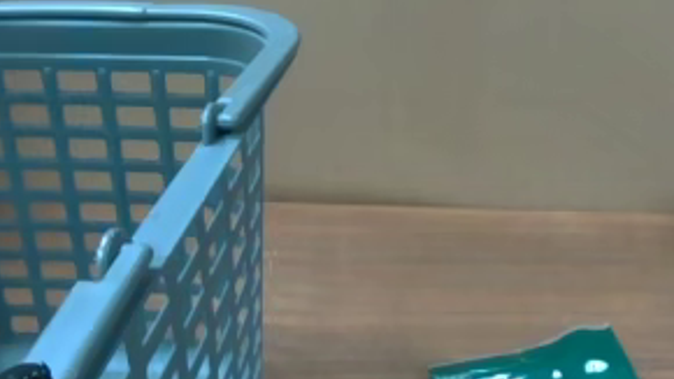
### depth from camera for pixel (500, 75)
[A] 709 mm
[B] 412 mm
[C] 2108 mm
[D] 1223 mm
A

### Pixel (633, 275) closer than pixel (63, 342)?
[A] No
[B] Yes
A

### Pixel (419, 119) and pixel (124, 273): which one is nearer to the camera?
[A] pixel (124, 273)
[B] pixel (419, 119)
A

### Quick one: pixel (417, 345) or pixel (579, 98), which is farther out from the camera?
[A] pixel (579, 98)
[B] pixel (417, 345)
A

